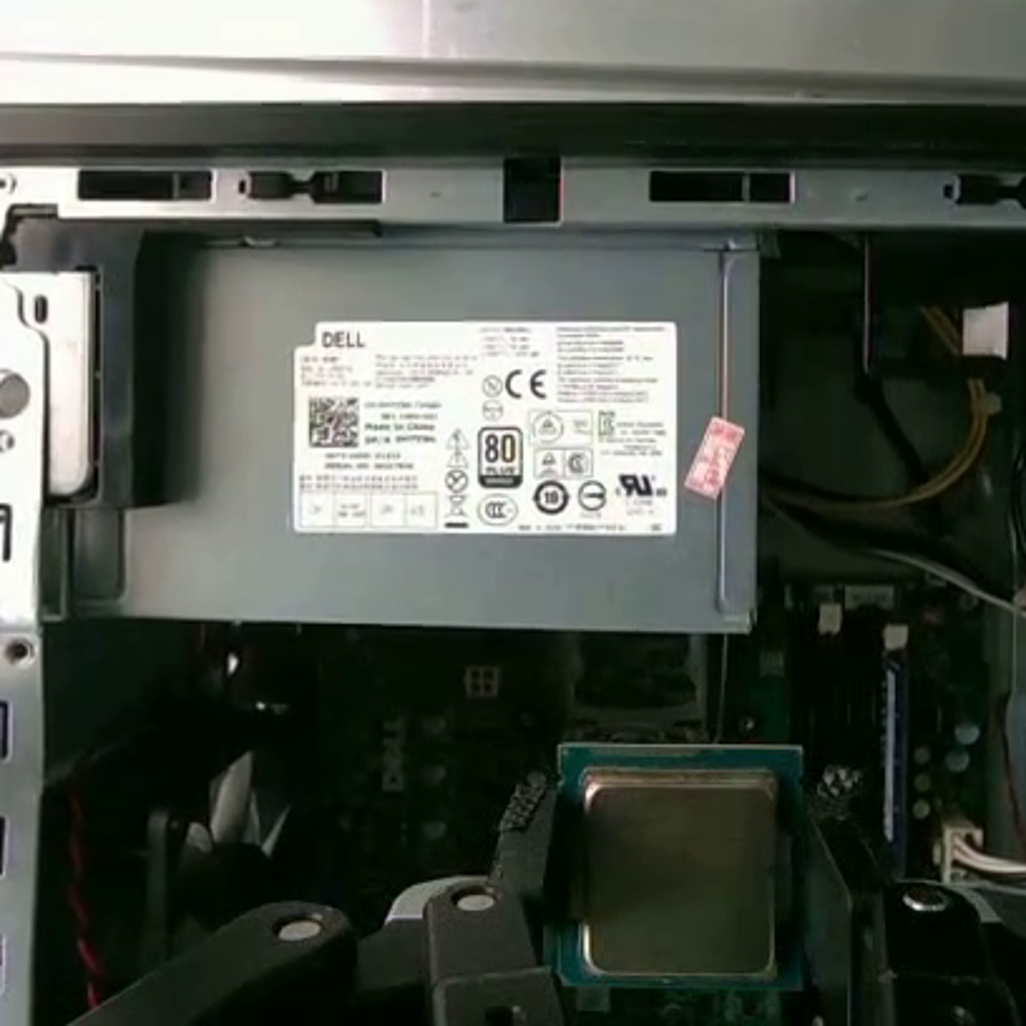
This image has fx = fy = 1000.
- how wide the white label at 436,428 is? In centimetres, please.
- 4.2cm.
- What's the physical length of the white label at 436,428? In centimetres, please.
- 7.7cm.
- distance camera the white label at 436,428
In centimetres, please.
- 20.1cm.
